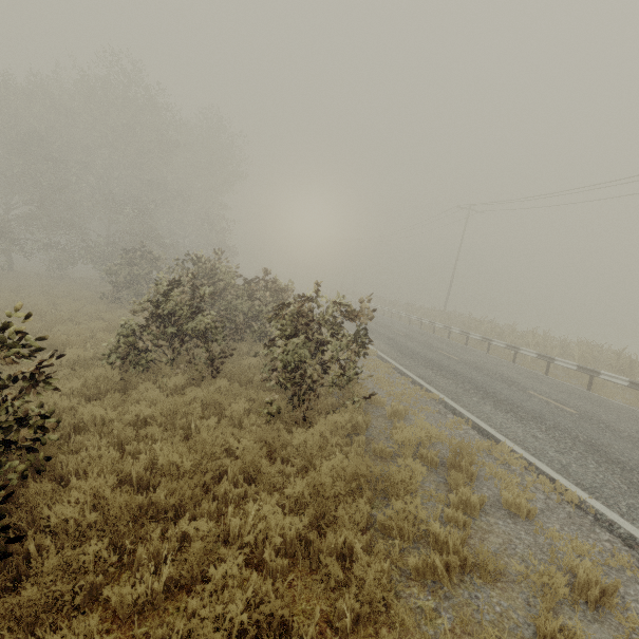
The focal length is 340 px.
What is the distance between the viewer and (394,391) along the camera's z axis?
34.5 ft

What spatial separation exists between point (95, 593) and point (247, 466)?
2249 mm

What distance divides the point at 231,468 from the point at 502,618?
363cm

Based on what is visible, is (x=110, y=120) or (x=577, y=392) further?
(x=110, y=120)

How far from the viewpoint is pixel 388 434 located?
7.42 meters

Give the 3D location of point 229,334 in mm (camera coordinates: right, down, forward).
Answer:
(-3122, 514, 11693)

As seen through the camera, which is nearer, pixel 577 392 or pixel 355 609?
pixel 355 609

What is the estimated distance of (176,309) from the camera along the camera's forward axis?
28.1 feet

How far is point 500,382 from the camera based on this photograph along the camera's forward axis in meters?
12.2

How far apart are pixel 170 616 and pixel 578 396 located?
1353cm

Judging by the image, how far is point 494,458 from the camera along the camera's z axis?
6958 millimetres

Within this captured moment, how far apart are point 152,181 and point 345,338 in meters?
29.2

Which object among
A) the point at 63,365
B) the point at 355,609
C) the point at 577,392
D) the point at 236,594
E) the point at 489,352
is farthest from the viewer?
the point at 489,352

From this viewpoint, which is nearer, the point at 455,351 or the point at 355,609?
the point at 355,609

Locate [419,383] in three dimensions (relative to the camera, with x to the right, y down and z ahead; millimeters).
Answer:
(3309, 2130, 11260)

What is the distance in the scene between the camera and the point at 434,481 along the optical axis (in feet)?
19.2

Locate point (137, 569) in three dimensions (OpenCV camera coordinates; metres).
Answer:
(-1.90, 2.61, 3.54)

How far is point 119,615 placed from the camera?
3.14 meters

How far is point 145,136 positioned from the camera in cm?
2416

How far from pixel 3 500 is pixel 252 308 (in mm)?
9538

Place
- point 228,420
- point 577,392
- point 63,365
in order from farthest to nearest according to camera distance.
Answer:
point 577,392 > point 63,365 > point 228,420

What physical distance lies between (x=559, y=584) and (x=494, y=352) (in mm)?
18698

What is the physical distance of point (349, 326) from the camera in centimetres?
2225
